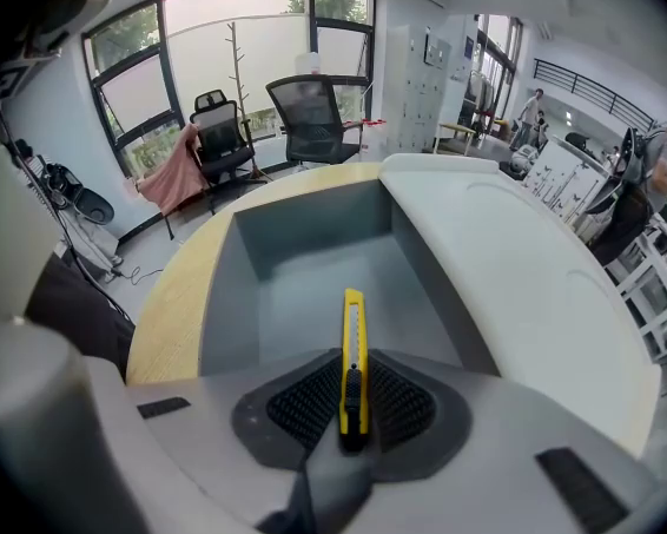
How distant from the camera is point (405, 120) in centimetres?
201.4

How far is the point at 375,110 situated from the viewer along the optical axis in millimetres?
2319

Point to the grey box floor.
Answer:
(306, 269)

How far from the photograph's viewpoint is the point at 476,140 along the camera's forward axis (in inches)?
103.56

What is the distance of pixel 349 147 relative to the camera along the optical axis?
1.307 m

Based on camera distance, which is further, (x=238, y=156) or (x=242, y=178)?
(x=242, y=178)

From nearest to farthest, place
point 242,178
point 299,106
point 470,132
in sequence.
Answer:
point 299,106, point 470,132, point 242,178

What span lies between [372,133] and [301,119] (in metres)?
1.965

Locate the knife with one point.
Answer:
(351, 340)

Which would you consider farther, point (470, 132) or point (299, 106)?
point (470, 132)

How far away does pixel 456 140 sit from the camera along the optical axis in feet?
7.858

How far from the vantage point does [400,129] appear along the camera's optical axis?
2100 mm

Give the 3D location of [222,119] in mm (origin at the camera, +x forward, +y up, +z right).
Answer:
(1536, 1673, -1323)

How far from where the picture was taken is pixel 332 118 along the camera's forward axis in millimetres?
950

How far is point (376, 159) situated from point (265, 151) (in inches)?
60.06

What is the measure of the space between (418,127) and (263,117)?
2.311 m

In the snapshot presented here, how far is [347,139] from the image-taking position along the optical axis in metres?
1.994

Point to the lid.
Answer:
(527, 291)

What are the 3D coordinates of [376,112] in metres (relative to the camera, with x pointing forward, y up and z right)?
(2.326, 2.555, 0.656)

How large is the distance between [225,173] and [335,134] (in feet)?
5.385
